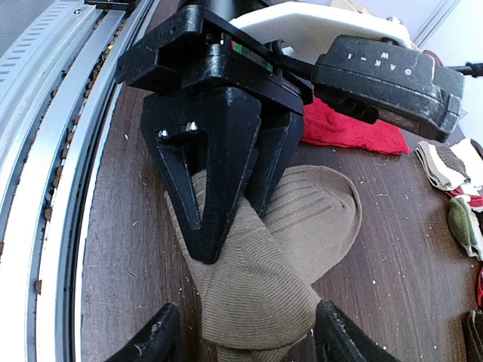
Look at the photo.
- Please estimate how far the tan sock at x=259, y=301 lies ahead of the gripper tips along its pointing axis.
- 0.6 centimeters
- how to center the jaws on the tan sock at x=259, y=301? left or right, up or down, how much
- 0.4 centimeters right / 0.3 centimeters up
